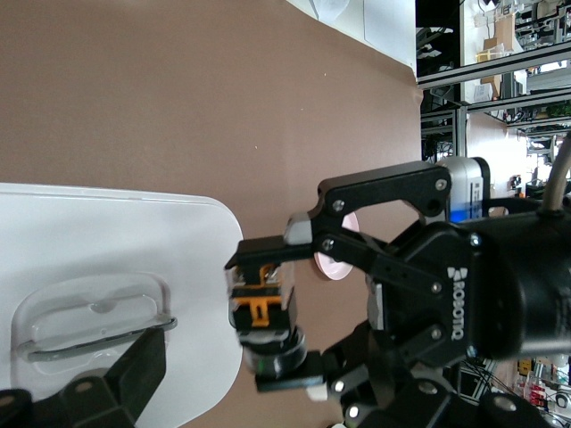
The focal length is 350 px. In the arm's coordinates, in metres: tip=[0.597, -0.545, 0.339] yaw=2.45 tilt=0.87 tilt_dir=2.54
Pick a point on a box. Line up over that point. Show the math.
Box: pixel (107, 237)
Spot straight below the gripper: (232, 337)
Offset right in the image ≈ 0.006 m (as if seen from straight overhead; perspective puts the point's pixel left of the landing spot)
Offset up in the image ≈ 0.046 m
Image right, in the arm's axes = (cos(yaw), sin(yaw)) = (cos(2.45), sin(2.45)) = (-0.770, 0.638)
Image up, in the arm's axes = (-sin(yaw), cos(yaw)) = (-0.638, -0.770)
Move = offset right × image right + offset up × image up = 0.006 × (-0.770, 0.638) + 0.046 × (-0.638, -0.770) = (-0.034, -0.032) m
New position = tip + move = (0.597, -0.545) + (-0.034, -0.032) = (0.563, -0.577) m
Length of the move = √((-0.034)² + (-0.032)²) = 0.047 m
Lined up before moving (within 0.02 m)? 0.047 ≥ 0.02, so no
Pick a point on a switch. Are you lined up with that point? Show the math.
Switch: pixel (262, 315)
Spot straight below the gripper: (232, 337)
Offset right in the image ≈ 0.009 m
Offset up in the image ≈ 0.013 m
Image right, in the arm's axes = (cos(yaw), sin(yaw)) = (cos(2.45), sin(2.45)) = (-0.770, 0.638)
Image up, in the arm's axes = (-sin(yaw), cos(yaw)) = (-0.638, -0.770)
Move = offset right × image right + offset up × image up = 0.009 × (-0.770, 0.638) + 0.013 × (-0.638, -0.770) = (-0.015, -0.004) m
New position = tip + move = (0.597, -0.545) + (-0.015, -0.004) = (0.582, -0.549) m
Length of the move = √((-0.015)² + (-0.004)²) = 0.016 m
Lined up (within 0.02 m)? 0.016 < 0.02, so yes
